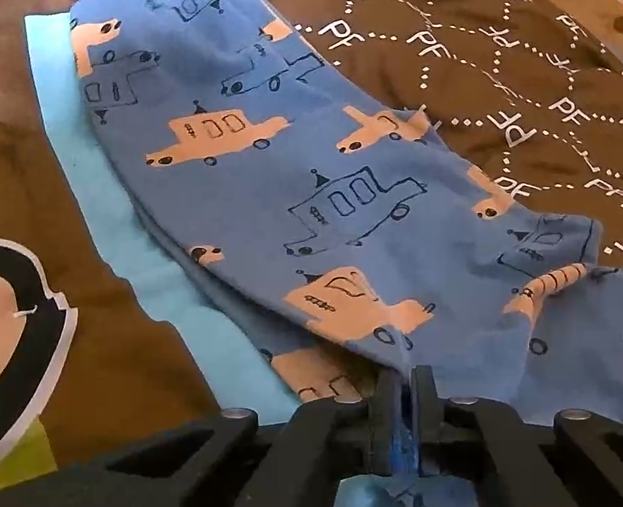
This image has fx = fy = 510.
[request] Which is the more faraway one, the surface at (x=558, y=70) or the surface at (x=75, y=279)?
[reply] The surface at (x=558, y=70)
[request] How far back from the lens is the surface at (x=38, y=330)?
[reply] 6.4 in
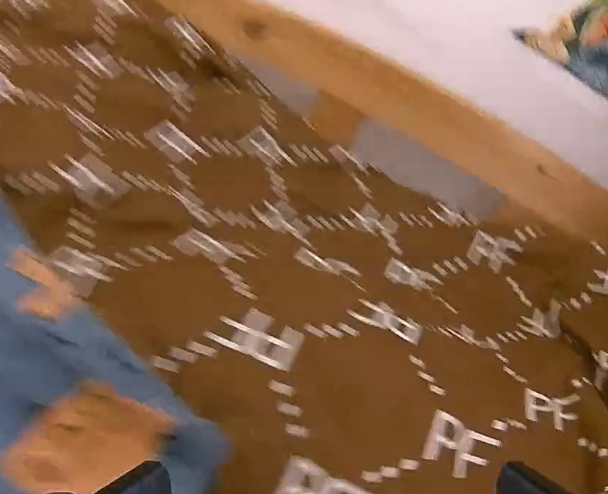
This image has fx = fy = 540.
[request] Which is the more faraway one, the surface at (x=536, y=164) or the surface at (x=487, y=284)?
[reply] The surface at (x=536, y=164)
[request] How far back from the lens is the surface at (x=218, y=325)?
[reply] 9.3 in
